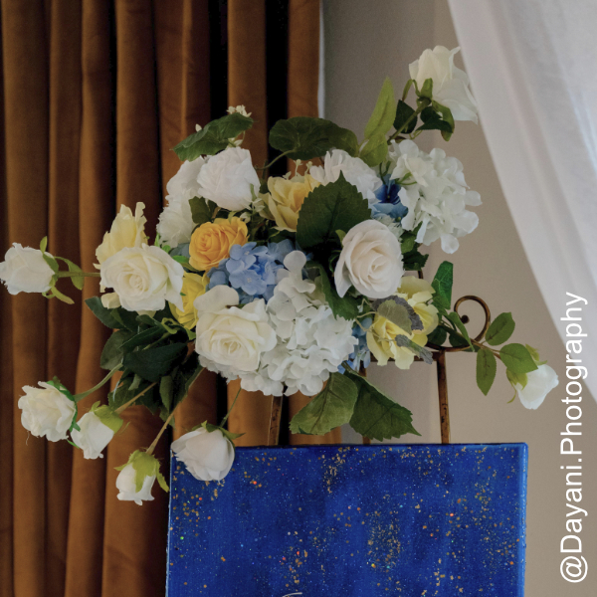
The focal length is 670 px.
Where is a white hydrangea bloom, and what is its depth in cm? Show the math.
Pixel: (434, 194)
Endpoints: (404, 141), (458, 246)
Apparent span = sqrt((458 - 404)^2 + (246 - 141)^2) = 118 px
Actual span ≈ 13.1 cm
Distance = focal length * actual span / apparent span = 670 * 13.1 / 118 = 74.4 cm
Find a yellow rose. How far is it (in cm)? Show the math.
Pixel: (392, 330)
Endpoints: (380, 364), (428, 283)
Apparent span = sqrt((428 - 380)^2 + (364 - 283)^2) = 94 px
Actual span ≈ 10.5 cm
Distance = focal length * actual span / apparent span = 670 * 10.5 / 94 = 74.8 cm
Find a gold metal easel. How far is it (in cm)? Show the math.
Pixel: (441, 378)
Endpoints: (268, 442), (489, 326)
Apparent span = sqrt((489 - 268)^2 + (442 - 326)^2) = 250 px
Actual span ≈ 33.0 cm
Distance = focal length * actual span / apparent span = 670 * 33.0 / 250 = 88.4 cm
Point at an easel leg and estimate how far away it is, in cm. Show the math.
Pixel: (443, 397)
Endpoints: (441, 350), (446, 443)
Apparent span = sqrt((446 - 441)^2 + (443 - 350)^2) = 93 px
Actual span ≈ 12.3 cm
Distance = focal length * actual span / apparent span = 670 * 12.3 / 93 = 88.6 cm
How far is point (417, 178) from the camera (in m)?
0.734
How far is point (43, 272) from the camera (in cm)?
72.5
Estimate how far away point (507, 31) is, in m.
0.913
